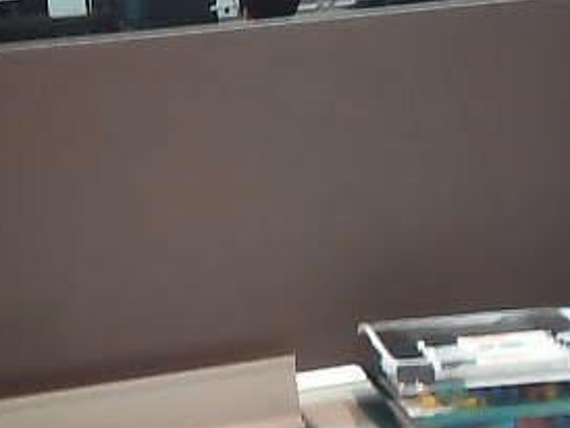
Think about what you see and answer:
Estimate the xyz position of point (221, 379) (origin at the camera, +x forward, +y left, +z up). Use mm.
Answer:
(818, 54, -145)

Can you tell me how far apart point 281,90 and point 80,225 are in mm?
206

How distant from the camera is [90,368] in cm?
81.7

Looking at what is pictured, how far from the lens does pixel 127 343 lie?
823 mm

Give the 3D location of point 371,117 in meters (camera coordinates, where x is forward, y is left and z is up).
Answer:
(0.852, -0.073, 0.083)

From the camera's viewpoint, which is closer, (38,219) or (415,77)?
(38,219)

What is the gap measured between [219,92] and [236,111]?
2.2 cm

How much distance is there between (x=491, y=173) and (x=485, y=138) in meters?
0.03

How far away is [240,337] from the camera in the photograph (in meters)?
0.86

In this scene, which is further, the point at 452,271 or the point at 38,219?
the point at 452,271

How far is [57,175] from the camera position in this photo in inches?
30.42

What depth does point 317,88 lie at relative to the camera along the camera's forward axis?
831 mm

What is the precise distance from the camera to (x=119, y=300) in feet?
2.67

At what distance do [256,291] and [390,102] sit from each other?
20.1 centimetres

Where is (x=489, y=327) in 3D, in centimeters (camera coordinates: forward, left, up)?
(82.6, -17.1, -9.7)

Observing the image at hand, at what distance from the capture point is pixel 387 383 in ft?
2.55

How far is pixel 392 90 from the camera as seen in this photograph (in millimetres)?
853

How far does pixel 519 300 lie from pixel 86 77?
0.46 metres

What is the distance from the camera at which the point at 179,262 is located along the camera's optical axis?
823mm

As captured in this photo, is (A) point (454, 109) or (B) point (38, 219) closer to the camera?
(B) point (38, 219)

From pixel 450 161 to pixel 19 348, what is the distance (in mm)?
419
